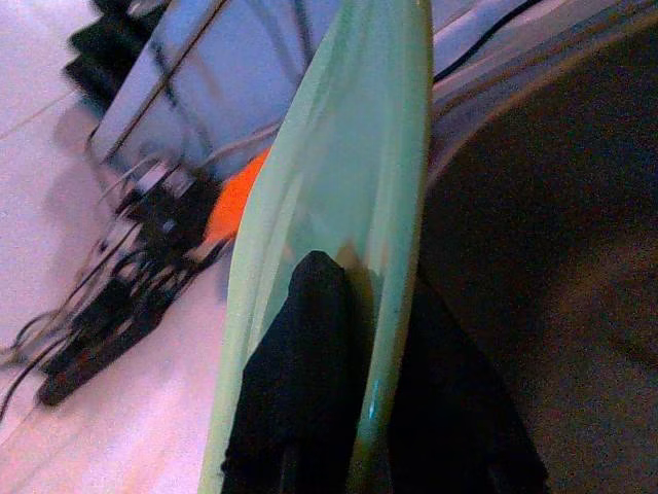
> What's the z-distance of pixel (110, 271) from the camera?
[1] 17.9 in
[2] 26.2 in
[2] 26.2 in
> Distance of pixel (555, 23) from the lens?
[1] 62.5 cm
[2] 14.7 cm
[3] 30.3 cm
[3] 30.3 cm
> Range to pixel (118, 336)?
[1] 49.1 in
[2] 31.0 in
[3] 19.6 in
[3] 19.6 in
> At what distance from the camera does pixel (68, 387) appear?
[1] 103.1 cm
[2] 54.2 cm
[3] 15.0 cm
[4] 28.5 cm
[2] 54.2 cm
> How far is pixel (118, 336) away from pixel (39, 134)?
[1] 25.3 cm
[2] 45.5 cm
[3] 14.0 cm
[2] 45.5 cm
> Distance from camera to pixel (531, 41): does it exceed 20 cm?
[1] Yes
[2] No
[1] Yes
